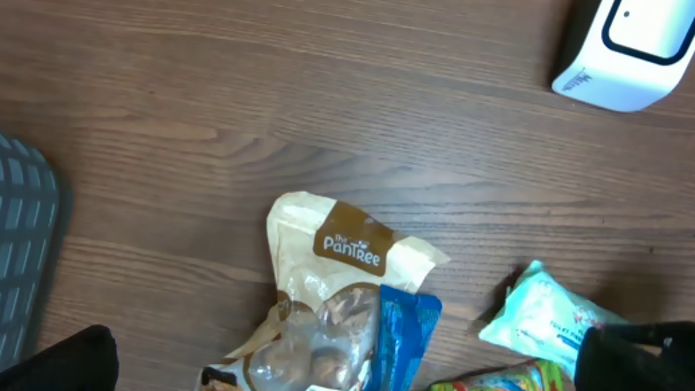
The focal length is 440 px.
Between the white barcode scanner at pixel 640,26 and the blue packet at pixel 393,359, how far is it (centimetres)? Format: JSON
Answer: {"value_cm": 34.6}
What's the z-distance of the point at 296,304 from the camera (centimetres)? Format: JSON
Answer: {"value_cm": 34.3}
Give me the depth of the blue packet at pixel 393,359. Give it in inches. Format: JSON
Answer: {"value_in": 14.4}
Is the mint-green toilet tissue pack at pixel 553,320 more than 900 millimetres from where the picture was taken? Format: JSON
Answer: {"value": false}
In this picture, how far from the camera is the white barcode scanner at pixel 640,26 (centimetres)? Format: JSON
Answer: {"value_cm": 36.2}
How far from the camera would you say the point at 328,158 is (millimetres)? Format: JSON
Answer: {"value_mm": 415}
